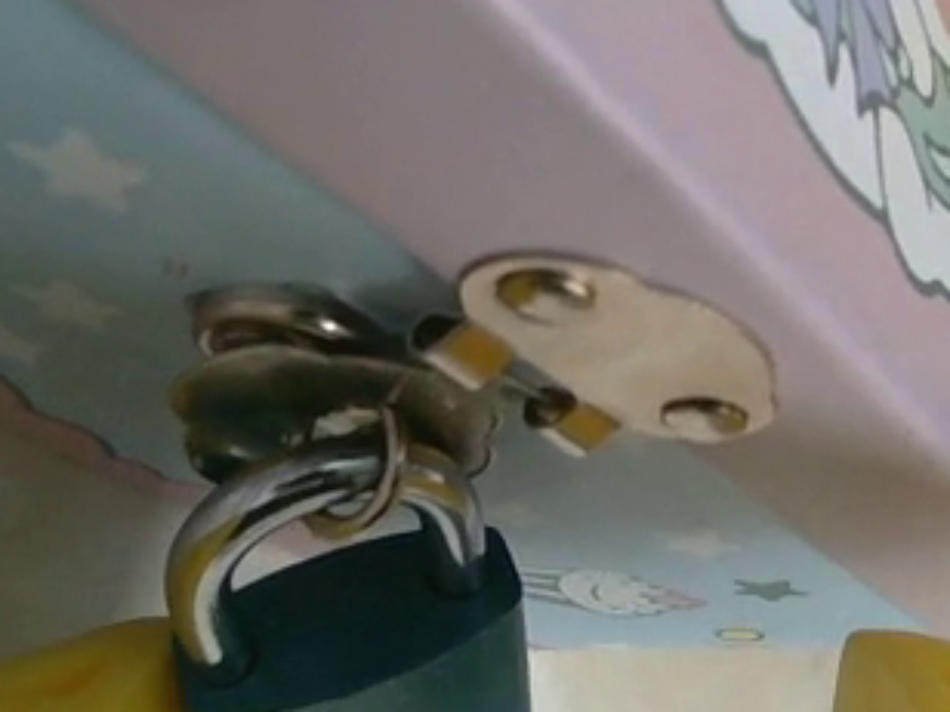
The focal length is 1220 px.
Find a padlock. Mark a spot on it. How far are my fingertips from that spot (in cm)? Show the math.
Where the fingertips would meet: at (526, 683), depth ≈ 9.4 cm
Padlock: at (356, 685), depth ≈ 7.9 cm
Forward = object depth − fingertip depth = 7.9 − 9.4 = -1.5 cm
Right of the fingertips ≈ -1.1 cm
Down from the fingertips ≈ -0.5 cm
Total distance = √(forward² + right² + down²) = √((-1.5)² + (-1.1)² + (-0.5)²) = 1.9 cm
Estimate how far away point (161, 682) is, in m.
0.081
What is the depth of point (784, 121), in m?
0.062
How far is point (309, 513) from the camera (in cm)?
7.6
